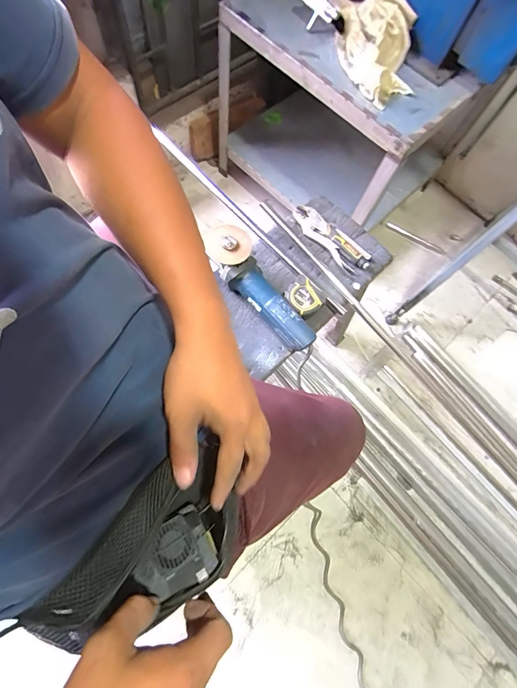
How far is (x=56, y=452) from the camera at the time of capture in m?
0.23

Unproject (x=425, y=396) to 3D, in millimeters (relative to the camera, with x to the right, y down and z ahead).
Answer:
(525, 166, 1100)

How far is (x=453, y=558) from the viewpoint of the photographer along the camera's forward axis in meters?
0.96

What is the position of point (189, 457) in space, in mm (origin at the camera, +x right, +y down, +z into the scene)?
(-64, 105, 318)

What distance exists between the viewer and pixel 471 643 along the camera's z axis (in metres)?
0.91

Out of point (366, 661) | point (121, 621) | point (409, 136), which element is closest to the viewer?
point (121, 621)

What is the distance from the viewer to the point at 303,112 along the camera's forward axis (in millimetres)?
1216

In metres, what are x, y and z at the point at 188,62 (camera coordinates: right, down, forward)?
(-0.238, -0.953, 1.127)

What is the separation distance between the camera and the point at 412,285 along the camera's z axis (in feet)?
4.01

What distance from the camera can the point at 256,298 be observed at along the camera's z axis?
683 mm

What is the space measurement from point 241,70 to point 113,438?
1.50m

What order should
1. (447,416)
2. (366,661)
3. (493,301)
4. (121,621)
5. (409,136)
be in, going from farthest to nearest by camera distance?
(493,301) > (447,416) > (366,661) > (409,136) > (121,621)

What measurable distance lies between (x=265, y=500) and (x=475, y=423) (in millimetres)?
889

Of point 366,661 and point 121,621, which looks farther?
point 366,661

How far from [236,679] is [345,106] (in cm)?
137.3

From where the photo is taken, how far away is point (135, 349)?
12.32 inches

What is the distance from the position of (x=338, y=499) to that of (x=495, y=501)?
44.4 centimetres

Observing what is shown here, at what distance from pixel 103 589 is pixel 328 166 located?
1.23 m

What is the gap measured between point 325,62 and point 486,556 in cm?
132.3

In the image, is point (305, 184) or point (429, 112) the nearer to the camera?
point (429, 112)

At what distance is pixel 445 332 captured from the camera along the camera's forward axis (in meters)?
1.16

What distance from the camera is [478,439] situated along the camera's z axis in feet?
3.48

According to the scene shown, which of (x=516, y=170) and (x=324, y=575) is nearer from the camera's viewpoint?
(x=324, y=575)
